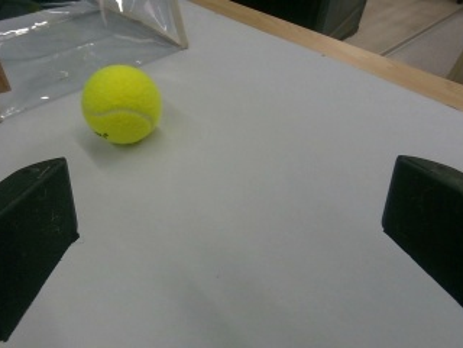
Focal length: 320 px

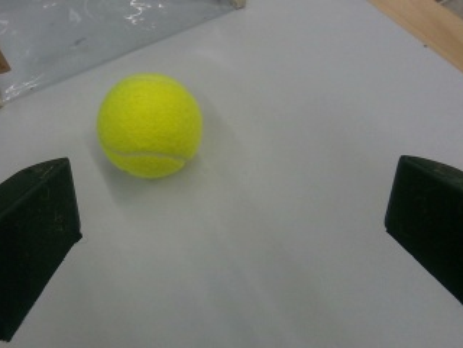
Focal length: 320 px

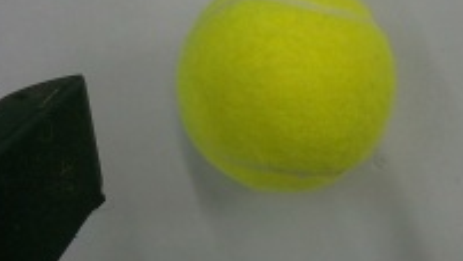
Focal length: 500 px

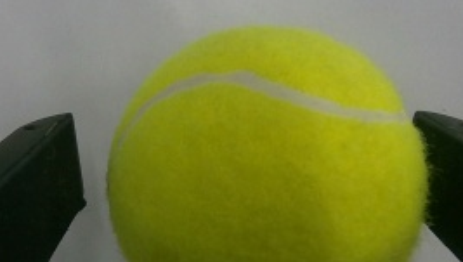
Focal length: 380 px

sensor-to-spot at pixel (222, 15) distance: 0.12 metres
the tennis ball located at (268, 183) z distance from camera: 0.06 metres
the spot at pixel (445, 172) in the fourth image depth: 0.09 metres
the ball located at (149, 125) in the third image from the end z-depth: 0.17 metres
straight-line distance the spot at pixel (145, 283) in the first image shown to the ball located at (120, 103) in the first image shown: 0.13 metres
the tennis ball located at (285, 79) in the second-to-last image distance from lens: 0.12 metres
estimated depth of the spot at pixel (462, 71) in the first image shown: 1.35 metres
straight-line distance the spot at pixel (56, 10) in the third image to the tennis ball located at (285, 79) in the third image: 0.12 metres
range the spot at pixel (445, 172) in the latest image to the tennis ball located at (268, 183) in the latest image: 0.05 metres
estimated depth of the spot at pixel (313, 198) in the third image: 0.18 metres
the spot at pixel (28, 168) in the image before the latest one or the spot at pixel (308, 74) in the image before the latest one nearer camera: the spot at pixel (28, 168) in the image before the latest one
